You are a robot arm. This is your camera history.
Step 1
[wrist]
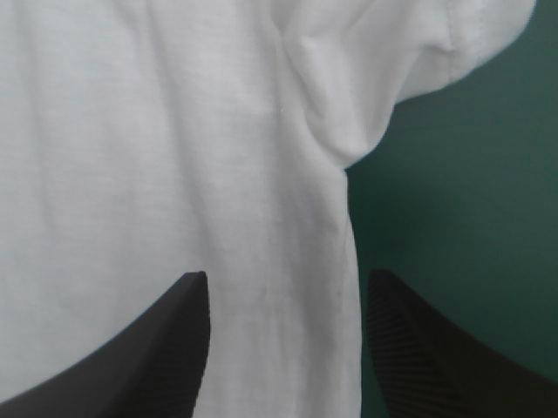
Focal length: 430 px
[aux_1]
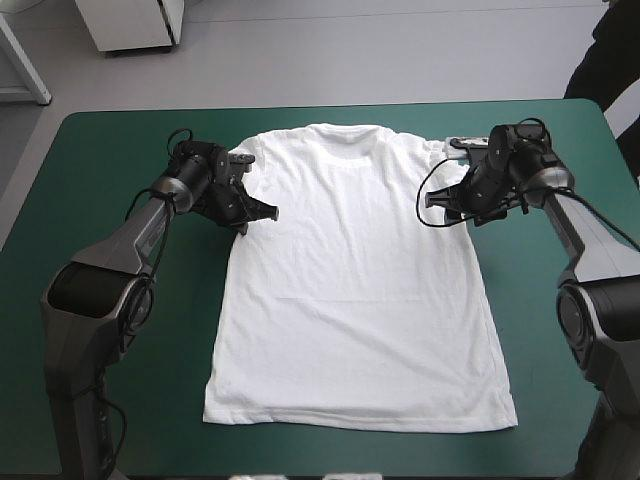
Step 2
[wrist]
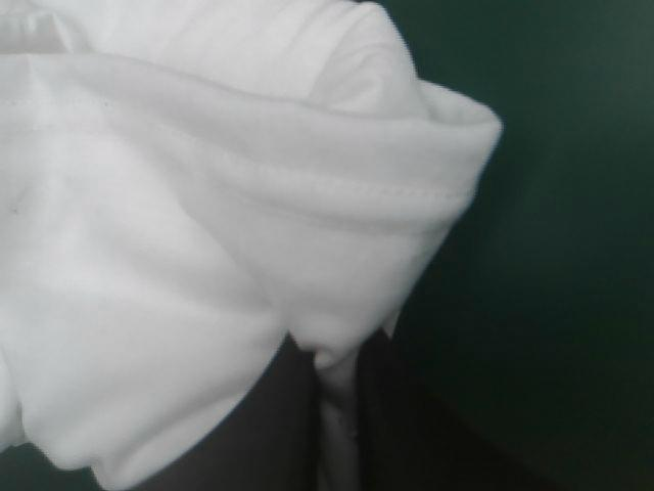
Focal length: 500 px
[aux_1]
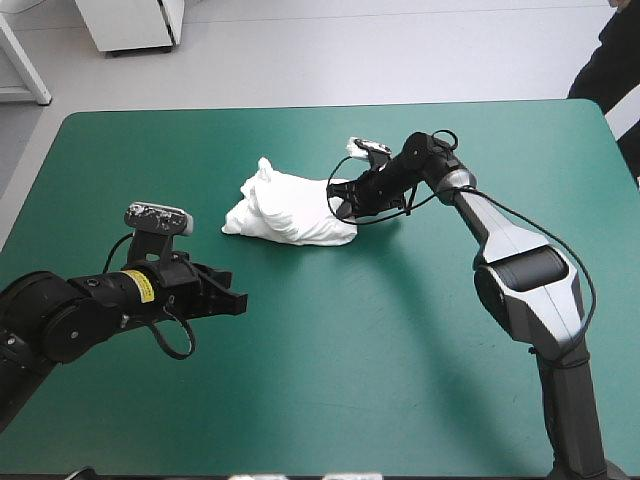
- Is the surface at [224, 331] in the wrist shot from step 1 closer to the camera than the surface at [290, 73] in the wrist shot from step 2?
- No.
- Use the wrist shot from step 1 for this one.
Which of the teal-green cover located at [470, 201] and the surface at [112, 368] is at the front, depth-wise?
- The surface at [112, 368].
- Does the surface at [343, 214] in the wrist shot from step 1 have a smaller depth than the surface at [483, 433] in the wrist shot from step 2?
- No.
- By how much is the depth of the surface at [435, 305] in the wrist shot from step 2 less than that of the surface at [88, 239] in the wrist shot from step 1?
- 6 cm.
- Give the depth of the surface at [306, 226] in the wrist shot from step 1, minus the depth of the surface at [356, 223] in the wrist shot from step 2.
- 7 cm.
